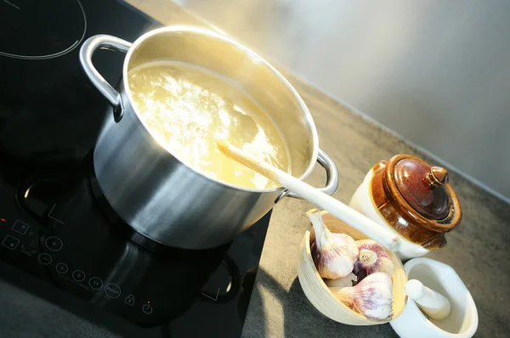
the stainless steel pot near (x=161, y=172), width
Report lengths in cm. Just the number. 23.2
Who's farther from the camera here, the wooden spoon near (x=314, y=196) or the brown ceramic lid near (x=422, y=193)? brown ceramic lid
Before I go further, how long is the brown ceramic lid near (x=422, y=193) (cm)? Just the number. 12.0
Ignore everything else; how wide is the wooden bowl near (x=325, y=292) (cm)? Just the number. 14.1
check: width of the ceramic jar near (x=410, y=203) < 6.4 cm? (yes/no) no
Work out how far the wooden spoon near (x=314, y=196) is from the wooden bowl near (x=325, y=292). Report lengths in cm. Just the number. 15.3
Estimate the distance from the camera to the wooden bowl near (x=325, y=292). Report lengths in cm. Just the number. 83.4
